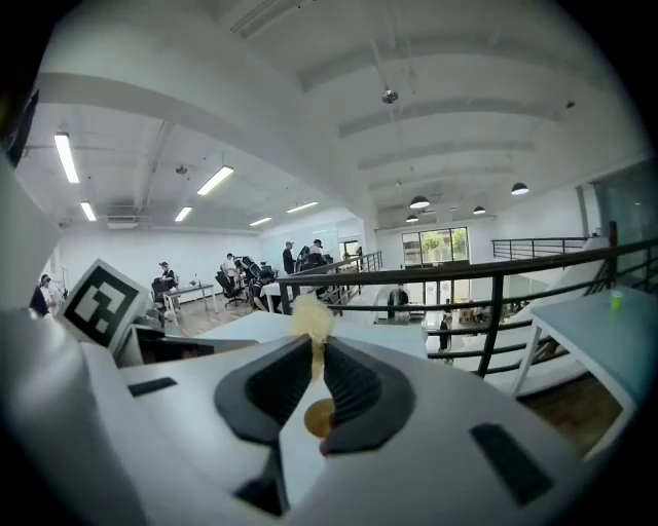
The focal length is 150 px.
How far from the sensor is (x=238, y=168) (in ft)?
10.036

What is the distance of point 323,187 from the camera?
2133 millimetres

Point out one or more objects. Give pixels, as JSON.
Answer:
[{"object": "brush", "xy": [312, 320]}]

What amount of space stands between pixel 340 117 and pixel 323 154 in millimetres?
1082

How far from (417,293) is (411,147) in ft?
18.245

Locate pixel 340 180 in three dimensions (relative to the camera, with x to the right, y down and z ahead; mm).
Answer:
(374, -1502, 2649)

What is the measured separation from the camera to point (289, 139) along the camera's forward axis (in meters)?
1.353

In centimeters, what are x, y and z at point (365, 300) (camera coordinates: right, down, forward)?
(97.1, 83.5, 322.5)

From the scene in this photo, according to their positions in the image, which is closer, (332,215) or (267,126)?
(267,126)

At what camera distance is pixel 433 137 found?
248.0 cm

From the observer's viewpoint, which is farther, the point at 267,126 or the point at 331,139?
the point at 331,139

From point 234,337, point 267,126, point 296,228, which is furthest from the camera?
point 296,228

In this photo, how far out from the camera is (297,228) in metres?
5.499

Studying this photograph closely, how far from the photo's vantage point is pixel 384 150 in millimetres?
3124

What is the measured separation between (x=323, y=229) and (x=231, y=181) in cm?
315.4

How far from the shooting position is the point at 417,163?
137.74 inches

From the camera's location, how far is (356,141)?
2.848 meters

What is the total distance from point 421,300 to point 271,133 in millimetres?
7434
